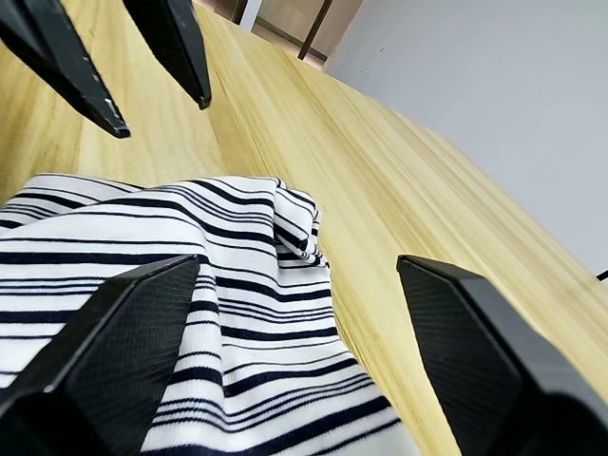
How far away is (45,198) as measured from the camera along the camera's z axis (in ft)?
0.377

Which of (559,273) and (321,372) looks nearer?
(321,372)

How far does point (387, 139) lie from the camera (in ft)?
1.723

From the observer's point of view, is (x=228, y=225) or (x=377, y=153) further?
(x=377, y=153)

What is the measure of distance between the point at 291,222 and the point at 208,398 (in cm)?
9.3

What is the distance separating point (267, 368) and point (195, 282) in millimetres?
44

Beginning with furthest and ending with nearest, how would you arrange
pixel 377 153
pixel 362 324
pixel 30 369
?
pixel 377 153 > pixel 362 324 > pixel 30 369

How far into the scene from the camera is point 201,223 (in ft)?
0.456

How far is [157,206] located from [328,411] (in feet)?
0.357

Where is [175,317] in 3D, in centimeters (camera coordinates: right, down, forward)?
(-3.8, 2.2, 8.5)

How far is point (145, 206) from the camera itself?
0.407 ft

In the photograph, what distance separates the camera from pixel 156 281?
7.5 cm

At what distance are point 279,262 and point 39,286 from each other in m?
0.096

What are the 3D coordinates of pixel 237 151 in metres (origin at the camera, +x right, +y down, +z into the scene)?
(-0.055, -0.077, 0.240)

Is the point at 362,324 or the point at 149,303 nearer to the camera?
the point at 149,303

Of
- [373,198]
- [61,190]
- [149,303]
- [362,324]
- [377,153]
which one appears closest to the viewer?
[149,303]

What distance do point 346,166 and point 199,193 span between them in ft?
0.769

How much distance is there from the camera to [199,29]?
0.116 m

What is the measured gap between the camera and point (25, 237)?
0.096 metres

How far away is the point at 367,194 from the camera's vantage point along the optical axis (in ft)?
1.045

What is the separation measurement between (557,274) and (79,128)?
64.2 centimetres

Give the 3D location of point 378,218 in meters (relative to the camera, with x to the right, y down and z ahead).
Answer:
(0.076, -0.026, 0.289)

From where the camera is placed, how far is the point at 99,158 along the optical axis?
15.9 centimetres
